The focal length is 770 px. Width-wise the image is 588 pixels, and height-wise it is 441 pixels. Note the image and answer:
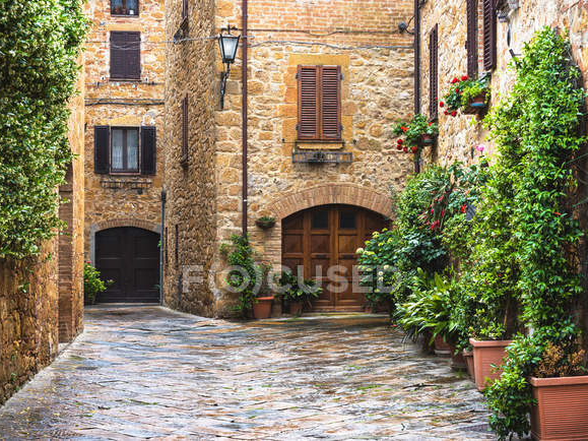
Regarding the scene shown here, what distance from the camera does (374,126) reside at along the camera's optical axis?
12.8m

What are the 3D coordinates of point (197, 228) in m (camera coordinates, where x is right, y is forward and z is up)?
(-1.73, 13.81, -0.14)

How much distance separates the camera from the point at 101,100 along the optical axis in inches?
735

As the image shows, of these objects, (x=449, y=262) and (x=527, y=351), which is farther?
(x=449, y=262)

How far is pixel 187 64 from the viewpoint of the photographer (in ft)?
48.4

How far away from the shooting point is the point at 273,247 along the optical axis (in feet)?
40.8

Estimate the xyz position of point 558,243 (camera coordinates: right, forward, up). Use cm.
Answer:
(155, 451, -13)

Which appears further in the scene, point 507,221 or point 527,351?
point 507,221

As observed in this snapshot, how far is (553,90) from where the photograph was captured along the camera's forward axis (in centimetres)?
462

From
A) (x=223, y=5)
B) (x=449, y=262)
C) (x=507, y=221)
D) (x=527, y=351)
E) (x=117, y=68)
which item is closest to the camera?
(x=527, y=351)

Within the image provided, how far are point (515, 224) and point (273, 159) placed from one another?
7810 millimetres

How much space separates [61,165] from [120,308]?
11149 millimetres

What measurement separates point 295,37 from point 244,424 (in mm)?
8847

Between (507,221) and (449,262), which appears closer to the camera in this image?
(507,221)

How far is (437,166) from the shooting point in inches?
348

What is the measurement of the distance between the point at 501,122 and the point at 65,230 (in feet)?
18.2

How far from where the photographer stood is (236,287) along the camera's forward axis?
12.2 m

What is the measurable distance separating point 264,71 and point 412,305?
20.5ft

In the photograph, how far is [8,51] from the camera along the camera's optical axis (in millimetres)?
4192

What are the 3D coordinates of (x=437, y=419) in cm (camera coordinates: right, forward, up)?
(91, 489, -126)

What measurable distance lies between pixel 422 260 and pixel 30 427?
5.00 meters

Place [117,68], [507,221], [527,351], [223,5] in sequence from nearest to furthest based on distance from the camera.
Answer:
[527,351] < [507,221] < [223,5] < [117,68]

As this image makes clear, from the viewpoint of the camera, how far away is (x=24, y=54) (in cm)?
439
